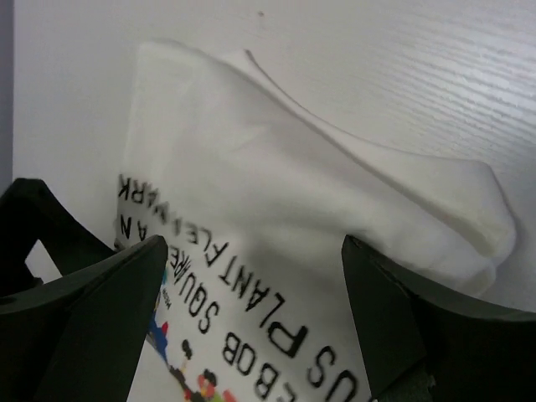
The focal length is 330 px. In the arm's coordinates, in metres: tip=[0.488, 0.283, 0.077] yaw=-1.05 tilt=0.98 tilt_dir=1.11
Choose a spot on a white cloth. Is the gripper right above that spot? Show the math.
White cloth: at (265, 186)
Where the gripper would land: (297, 231)
Gap right in the picture ~ -0.019 m
Gap up in the picture ~ 0.023 m
Picture right, in the arm's axes = (cos(yaw), sin(yaw)) = (cos(-1.05), sin(-1.05)) = (0.498, -0.867)
Picture up, in the arm's axes = (-sin(yaw), cos(yaw)) = (0.867, 0.498)
Move = gap right * picture right + gap up * picture up = -0.019 * (0.498, -0.867) + 0.023 * (0.867, 0.498) = (0.010, 0.028) m
New position = tip + move = (0.488, 0.283) + (0.010, 0.028) = (0.498, 0.311) m
Length of the move = sqrt(0.010**2 + 0.028**2) = 0.030 m
Lined up (within 0.02 m)? 0.030 >= 0.02, so no
